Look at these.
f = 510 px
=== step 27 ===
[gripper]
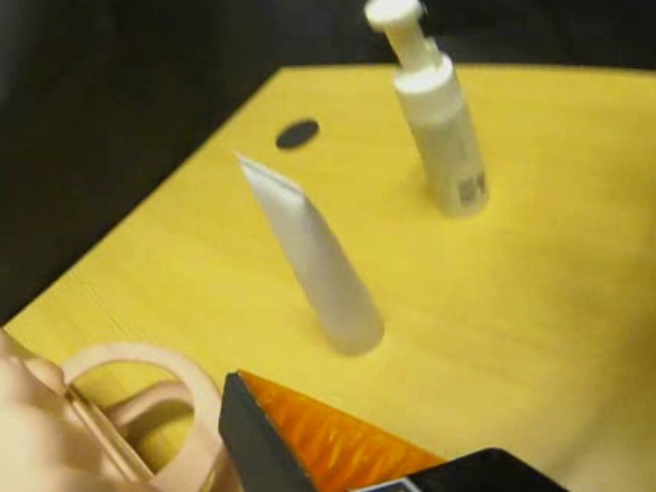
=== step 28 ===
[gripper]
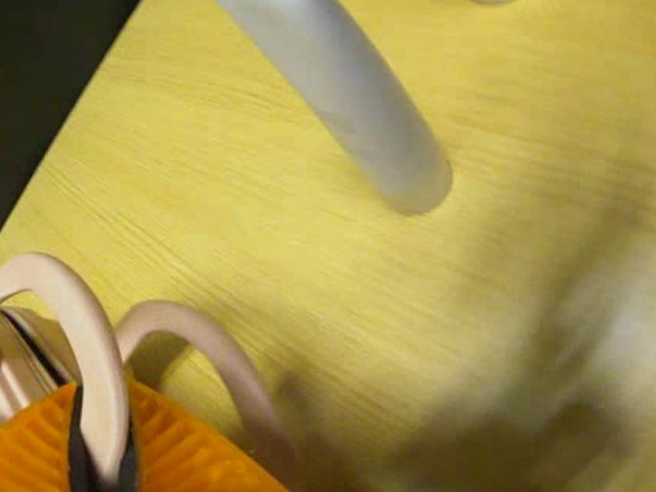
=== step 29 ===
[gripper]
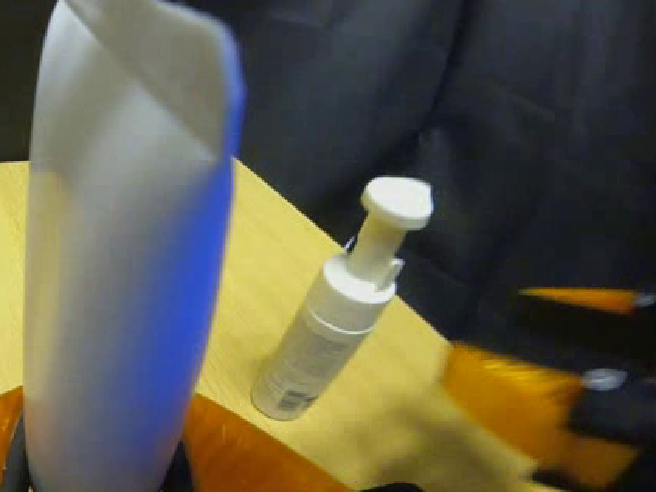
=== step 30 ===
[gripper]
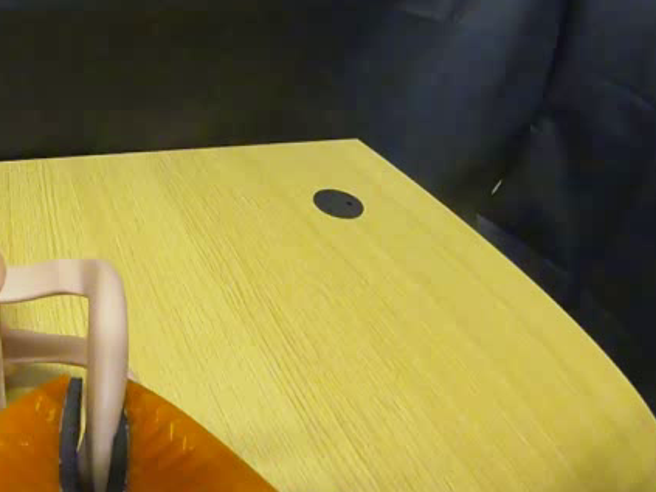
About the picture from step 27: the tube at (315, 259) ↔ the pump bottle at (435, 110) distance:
12.6cm
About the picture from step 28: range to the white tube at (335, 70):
12.7cm
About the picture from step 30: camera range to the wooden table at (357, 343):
35.5cm
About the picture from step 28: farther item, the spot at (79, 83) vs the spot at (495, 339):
the spot at (79, 83)
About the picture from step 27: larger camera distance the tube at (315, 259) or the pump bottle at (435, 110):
the pump bottle
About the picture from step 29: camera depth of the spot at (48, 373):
8.0cm
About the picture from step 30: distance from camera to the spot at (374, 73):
56.7cm
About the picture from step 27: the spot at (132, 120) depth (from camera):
44.9cm
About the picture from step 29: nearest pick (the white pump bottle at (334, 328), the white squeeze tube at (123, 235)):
the white squeeze tube
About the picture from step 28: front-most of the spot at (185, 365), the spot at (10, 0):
the spot at (185, 365)
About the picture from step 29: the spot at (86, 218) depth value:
6.6cm
